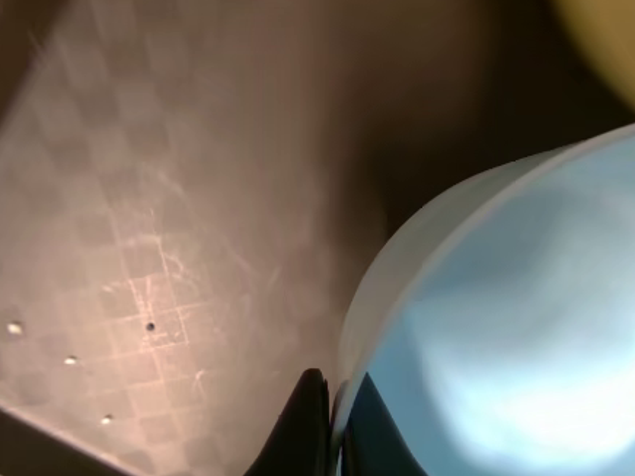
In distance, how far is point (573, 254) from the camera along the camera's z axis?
124 mm

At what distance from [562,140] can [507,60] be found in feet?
0.104

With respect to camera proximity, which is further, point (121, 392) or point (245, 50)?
point (121, 392)

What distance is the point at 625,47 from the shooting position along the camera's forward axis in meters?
0.142

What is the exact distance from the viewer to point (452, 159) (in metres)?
0.151

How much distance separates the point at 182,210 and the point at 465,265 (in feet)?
0.289

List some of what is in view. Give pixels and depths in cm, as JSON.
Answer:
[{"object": "brown serving tray", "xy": [125, 267], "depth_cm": 15.6}, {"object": "light blue bowl", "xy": [562, 310], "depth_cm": 12.9}]

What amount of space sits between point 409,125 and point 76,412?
0.496 feet

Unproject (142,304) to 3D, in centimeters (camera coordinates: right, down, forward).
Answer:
(-5.9, 2.2, 15.9)

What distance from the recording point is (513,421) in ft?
0.440

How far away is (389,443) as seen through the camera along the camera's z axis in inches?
2.46

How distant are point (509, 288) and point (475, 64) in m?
0.069

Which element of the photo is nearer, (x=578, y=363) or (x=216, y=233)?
(x=578, y=363)

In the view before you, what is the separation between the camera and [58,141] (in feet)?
0.476

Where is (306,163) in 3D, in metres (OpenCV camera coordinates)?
(-0.003, -0.023, 0.149)

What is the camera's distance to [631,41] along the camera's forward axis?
0.142 metres

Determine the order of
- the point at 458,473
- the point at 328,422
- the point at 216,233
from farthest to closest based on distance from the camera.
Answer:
the point at 216,233 > the point at 458,473 > the point at 328,422

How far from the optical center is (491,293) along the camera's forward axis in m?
0.128
